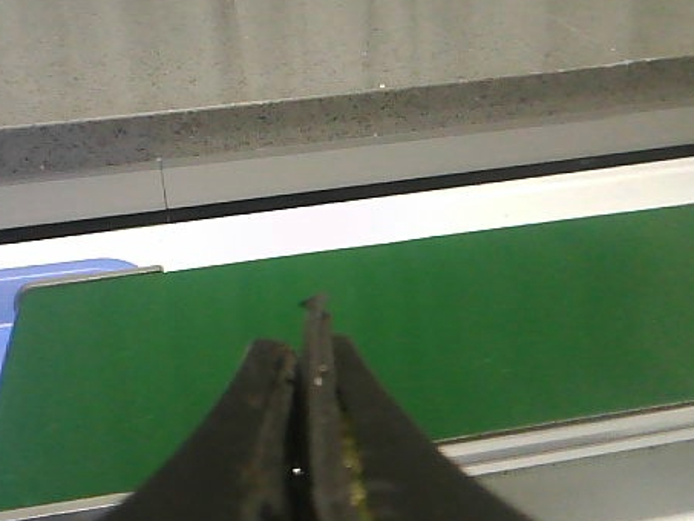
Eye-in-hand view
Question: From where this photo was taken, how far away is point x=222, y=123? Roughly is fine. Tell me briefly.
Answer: Point x=222, y=123 has a depth from the camera of 55 centimeters.

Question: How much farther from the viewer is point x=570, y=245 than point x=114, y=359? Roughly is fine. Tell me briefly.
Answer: The additional distance from the camera to point x=570, y=245, beyond point x=114, y=359, is 7 centimeters.

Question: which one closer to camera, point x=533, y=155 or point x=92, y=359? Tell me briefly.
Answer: Of the two, point x=533, y=155 and point x=92, y=359, the one nearest the camera is point x=92, y=359.

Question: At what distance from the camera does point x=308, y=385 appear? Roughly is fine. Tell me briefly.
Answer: Measured from the camera, point x=308, y=385 is 10 centimeters away.

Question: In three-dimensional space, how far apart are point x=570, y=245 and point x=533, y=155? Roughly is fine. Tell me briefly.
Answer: A string stretched from point x=570, y=245 to point x=533, y=155 would measure 22 centimeters.

